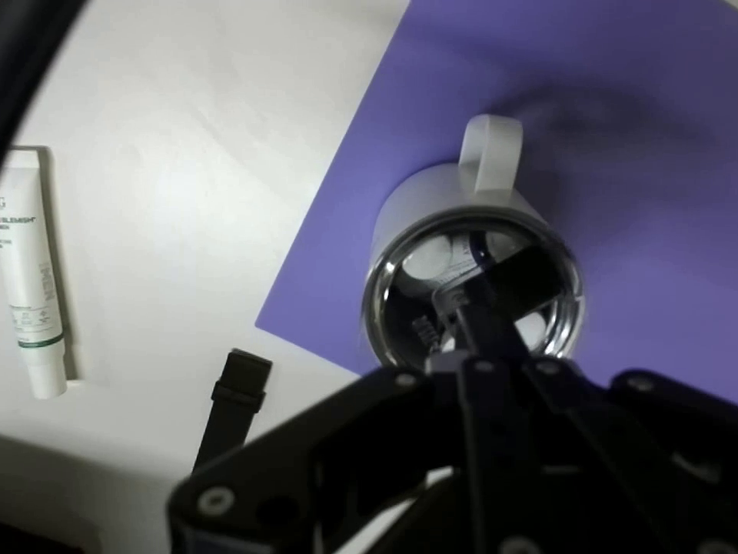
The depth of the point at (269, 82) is 283 mm.
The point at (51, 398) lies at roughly 339 mm from the camera.
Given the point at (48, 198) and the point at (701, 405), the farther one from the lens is the point at (48, 198).
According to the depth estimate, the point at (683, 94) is 273 mm from the camera.
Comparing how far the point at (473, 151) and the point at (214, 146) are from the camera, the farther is the point at (214, 146).
